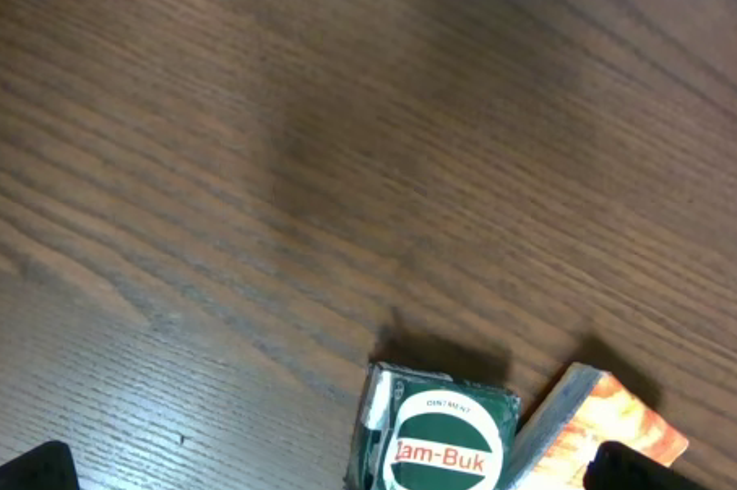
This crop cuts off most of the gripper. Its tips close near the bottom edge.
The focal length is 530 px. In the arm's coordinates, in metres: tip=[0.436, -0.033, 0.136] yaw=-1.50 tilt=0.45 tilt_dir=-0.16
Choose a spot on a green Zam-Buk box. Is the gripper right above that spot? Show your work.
Green Zam-Buk box: at (437, 422)
Where the gripper would land: (289, 356)
Gap right in the image ≈ 0.060 m
Gap up in the image ≈ -0.023 m
Image right, in the arm's axes = (cos(yaw), sin(yaw)) = (cos(-1.50), sin(-1.50)) = (0.071, -0.997)
Image up, in the arm's axes = (-sin(yaw), cos(yaw)) = (0.997, 0.071)
Move = gap right · image right + gap up · image up = 0.060 · (0.071, -0.997) + (-0.023) · (0.997, 0.071) = (-0.019, -0.061) m
Goal = tip + move = (0.436, -0.033) + (-0.019, -0.061) = (0.417, -0.094) m
Length of the move = √((-0.019)² + (-0.061)²) = 0.064 m
Lined up (within 0.02 m)? 0.064 ≥ 0.02, so no
